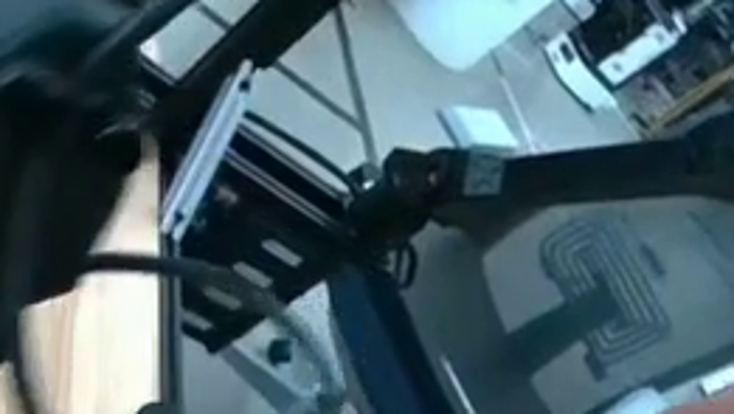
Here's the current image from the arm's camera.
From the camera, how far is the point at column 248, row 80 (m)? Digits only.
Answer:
0.730
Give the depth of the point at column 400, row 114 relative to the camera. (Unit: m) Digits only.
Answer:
3.765
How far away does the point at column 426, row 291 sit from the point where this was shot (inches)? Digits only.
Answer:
63.6
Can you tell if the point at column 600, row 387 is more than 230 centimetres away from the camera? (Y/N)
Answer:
N.
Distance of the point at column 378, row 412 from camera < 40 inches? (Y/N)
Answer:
N.
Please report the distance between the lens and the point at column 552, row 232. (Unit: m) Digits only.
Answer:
1.860
